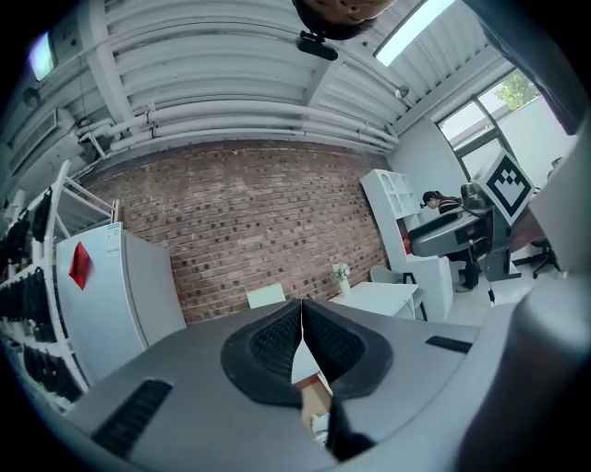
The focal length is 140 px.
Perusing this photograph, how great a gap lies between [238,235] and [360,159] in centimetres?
200.7

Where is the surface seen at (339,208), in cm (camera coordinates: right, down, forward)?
(48.4, -31.0, 150.3)

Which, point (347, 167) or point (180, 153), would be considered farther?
point (347, 167)

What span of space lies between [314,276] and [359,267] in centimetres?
56.0

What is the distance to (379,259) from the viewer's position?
1.560 m

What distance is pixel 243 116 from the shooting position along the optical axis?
1.077 metres

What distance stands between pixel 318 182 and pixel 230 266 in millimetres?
1242

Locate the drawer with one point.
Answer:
[316,403]

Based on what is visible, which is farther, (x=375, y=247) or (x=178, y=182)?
(x=375, y=247)

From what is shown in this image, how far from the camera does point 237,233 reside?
1123 millimetres

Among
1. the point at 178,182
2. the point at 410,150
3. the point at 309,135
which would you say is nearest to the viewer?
the point at 178,182

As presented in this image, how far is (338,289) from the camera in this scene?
4.287 ft

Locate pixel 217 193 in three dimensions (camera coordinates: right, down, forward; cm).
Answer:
(-70.1, -38.7, 111.7)

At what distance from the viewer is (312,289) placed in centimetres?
122.7

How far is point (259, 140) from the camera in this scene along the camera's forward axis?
136.3 cm

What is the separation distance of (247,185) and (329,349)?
1365mm

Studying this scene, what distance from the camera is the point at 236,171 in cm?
121.3

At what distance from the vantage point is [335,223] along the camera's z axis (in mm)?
1447
